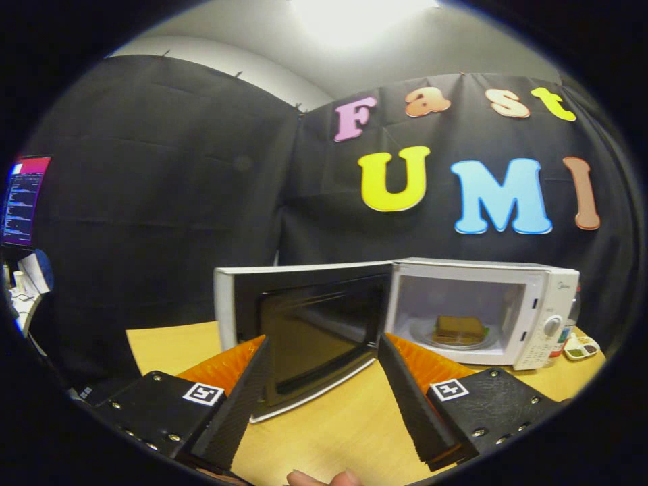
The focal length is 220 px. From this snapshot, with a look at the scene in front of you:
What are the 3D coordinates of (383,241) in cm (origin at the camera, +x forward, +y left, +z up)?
(80.0, -22.1, 0.5)

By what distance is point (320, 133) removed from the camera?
110.0cm

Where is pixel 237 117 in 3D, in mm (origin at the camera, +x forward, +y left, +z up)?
(932, 455, 774)

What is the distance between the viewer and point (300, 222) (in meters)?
1.06

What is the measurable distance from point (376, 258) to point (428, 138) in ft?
1.97

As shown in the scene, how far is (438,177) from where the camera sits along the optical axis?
0.68 meters

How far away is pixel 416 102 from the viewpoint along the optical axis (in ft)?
2.52

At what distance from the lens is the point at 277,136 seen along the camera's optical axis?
3.663 ft

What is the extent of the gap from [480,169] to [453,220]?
238 millimetres

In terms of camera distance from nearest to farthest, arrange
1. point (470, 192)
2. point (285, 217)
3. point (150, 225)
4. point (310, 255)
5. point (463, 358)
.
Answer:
point (463, 358), point (470, 192), point (150, 225), point (310, 255), point (285, 217)

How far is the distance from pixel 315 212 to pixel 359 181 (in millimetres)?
261

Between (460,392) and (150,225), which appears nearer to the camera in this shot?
(460,392)

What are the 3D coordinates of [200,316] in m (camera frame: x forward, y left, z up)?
(0.827, 0.555, -0.372)

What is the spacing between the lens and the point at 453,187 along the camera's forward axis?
0.64 m

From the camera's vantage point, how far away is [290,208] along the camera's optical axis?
110.8 centimetres

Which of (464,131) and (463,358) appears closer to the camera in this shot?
(463,358)

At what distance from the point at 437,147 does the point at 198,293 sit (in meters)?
1.19

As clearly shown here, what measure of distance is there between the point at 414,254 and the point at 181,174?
39.40 inches

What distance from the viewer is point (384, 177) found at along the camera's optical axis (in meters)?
0.82

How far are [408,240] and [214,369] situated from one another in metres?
0.75

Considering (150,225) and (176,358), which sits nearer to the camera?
(176,358)

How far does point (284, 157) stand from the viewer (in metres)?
1.14

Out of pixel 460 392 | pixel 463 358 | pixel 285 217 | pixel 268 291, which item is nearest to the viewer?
pixel 460 392
